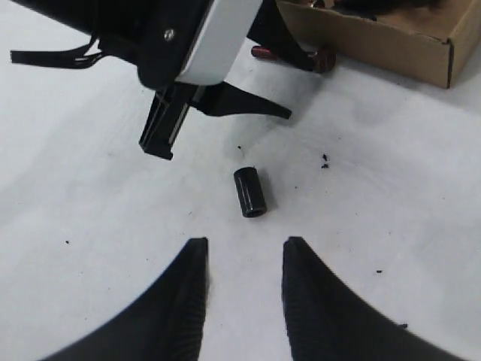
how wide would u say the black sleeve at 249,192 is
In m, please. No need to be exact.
0.02
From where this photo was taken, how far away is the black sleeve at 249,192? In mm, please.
265
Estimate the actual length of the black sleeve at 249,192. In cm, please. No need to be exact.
4
